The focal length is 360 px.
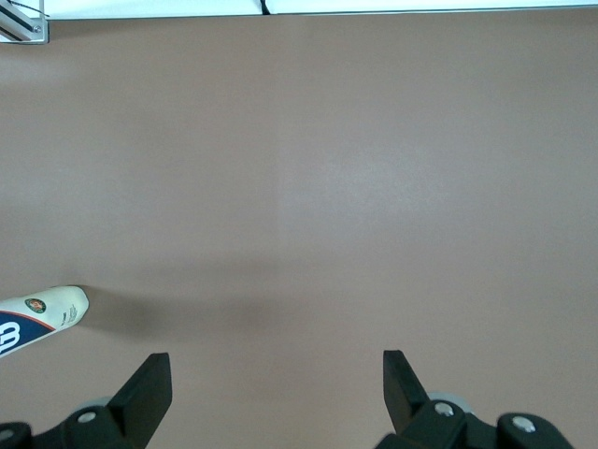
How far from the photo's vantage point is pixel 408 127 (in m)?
0.618

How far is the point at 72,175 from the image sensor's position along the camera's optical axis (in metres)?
0.638

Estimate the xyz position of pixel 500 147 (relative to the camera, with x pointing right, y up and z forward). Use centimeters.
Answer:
(34.0, 13.4, 61.4)

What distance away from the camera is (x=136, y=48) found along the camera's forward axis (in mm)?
627

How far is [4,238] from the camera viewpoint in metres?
0.646

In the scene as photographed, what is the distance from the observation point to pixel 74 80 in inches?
24.91

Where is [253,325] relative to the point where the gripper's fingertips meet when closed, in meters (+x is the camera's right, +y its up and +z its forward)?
(-0.073, -0.116, 0.473)

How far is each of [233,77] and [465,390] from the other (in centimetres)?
68.1

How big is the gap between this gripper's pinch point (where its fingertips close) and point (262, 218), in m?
0.476

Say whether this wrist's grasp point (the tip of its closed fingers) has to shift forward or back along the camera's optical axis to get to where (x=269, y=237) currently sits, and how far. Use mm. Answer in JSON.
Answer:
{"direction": "forward", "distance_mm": 467}

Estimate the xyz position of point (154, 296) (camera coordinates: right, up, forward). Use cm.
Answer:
(-26.1, -12.6, 64.1)

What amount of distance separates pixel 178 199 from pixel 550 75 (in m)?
0.672

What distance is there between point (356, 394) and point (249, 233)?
341 mm

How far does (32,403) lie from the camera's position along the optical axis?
0.653 m

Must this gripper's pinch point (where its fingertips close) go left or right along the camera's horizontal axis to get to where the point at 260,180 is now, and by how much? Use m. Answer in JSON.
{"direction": "left", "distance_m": 0.060}

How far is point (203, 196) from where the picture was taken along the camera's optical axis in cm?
63.2

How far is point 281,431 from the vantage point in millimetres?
641

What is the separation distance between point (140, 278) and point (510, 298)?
650 millimetres

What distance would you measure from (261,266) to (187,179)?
200mm

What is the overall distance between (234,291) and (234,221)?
123 mm

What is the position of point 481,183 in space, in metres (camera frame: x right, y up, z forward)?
(0.309, 0.072, 0.617)

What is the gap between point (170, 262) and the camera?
0.638 metres
